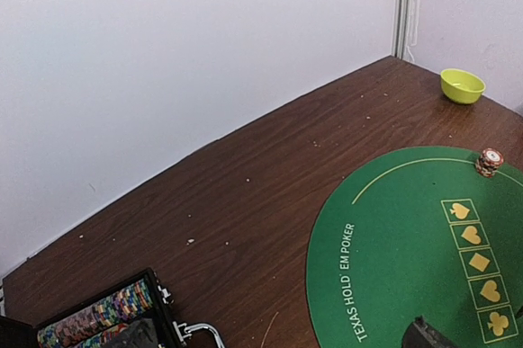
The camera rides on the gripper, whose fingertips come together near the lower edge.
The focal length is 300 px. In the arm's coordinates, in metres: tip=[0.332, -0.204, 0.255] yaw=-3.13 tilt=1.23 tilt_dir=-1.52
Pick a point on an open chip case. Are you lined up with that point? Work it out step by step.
Open chip case: pixel (97, 317)
Where the gripper would land if lowered straight down: below the image
Error right in the image: about -0.242 m
Error up in the image: about 0.068 m
Image right, in the arm's axes = (cos(yaw), sin(yaw)) = (cos(-3.13), sin(-3.13)) = (-1.000, -0.012)
Image up, in the arm's axes = (-sin(yaw), cos(yaw)) = (0.012, -1.000)
Move = error right * image right + error up * image up = -0.242 * (-1.000, -0.012) + 0.068 * (0.012, -1.000) = (0.243, -0.065) m
Target = tip + move = (0.332, -0.204) + (0.243, -0.065) = (0.575, -0.269) m
Length of the move = sqrt(0.243^2 + (-0.065)^2) = 0.252 m
Lined up (within 0.02 m)? 0.252 >= 0.02, so no
